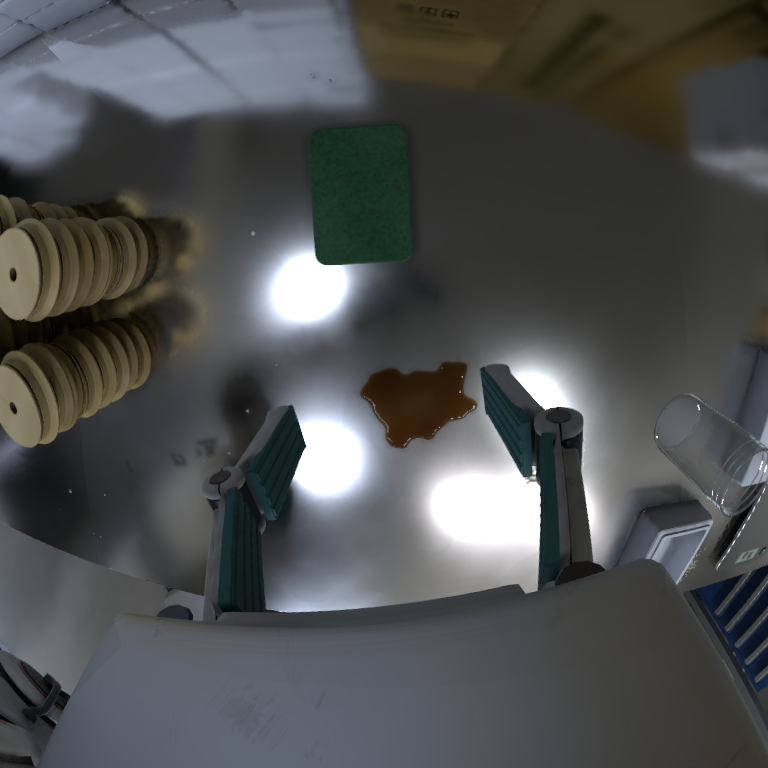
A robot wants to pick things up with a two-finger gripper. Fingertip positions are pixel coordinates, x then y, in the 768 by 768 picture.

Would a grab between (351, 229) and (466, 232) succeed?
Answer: No

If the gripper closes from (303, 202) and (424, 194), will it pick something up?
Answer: Yes

